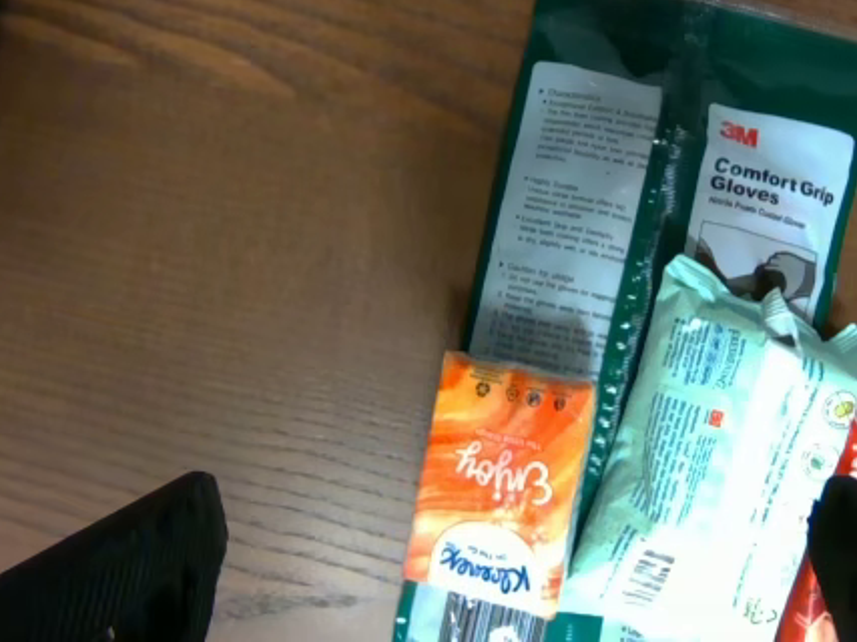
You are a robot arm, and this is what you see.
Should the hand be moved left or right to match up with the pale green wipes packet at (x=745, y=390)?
I'd say right.

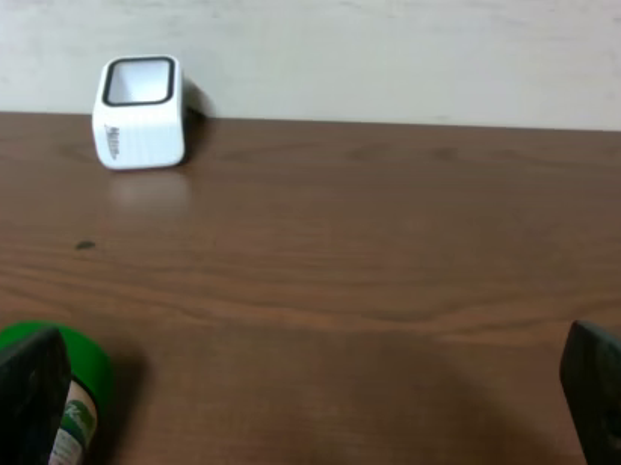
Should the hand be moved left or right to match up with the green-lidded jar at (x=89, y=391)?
I'd say left.

